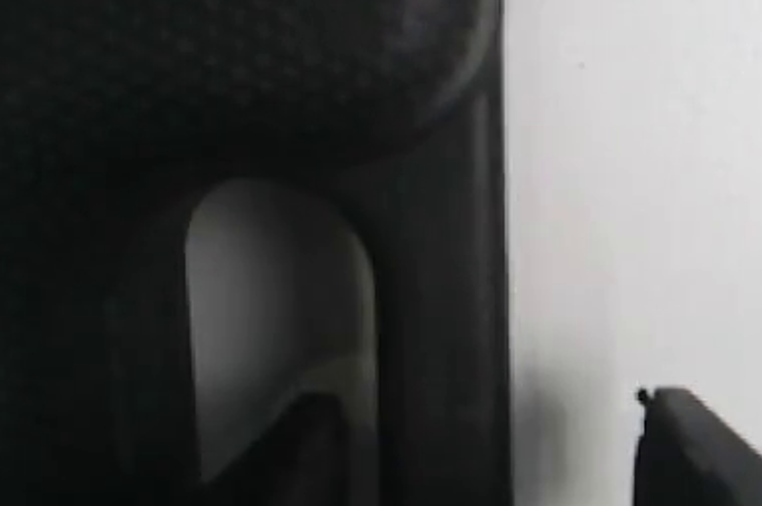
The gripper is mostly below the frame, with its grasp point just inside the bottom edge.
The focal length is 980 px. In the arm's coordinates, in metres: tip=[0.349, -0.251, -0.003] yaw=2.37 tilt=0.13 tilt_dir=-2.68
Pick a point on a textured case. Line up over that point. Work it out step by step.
Textured case: at (148, 6)
Spot straight below the gripper: (498, 502)
Offset right in the picture ≈ -0.030 m
Offset up in the picture ≈ 0.058 m
Picture right, in the arm's axes = (cos(yaw), sin(yaw)) = (cos(2.37), sin(2.37)) = (-0.717, 0.697)
Picture up, in the arm's axes = (-sin(yaw), cos(yaw)) = (-0.697, -0.717)
Move = offset right · picture right + offset up · picture up = -0.030 · (-0.717, 0.697) + 0.058 · (-0.697, -0.717) = (-0.019, -0.062) m
New position = tip + move = (0.349, -0.251) + (-0.019, -0.062) = (0.330, -0.313) m
Length of the move = √((-0.019)² + (-0.062)²) = 0.065 m
Lined up already (within 0.02 m)? 0.065 ≥ 0.02, so no
